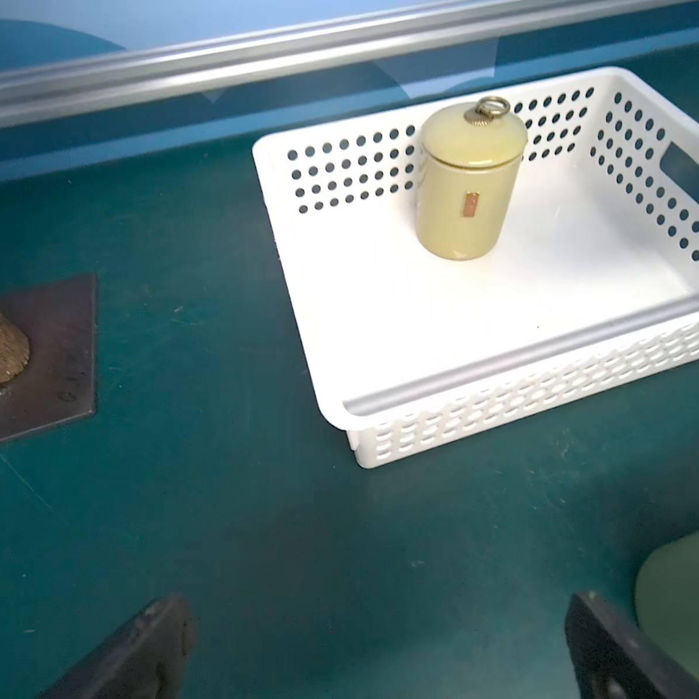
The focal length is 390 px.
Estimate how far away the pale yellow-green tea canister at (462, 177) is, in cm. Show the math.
Physical size ≈ 6.9 cm
Opposite edges: (423, 175), (515, 180)
Size in pixels = √((515 − 423)² + (180 − 175)²) = 92 px
Distance from the camera = focal length × physical size / size in pixels = 390 × 6.9 / 92 = 29.2 cm
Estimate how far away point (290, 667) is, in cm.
20.7
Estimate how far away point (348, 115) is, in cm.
46.4
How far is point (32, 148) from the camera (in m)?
0.407
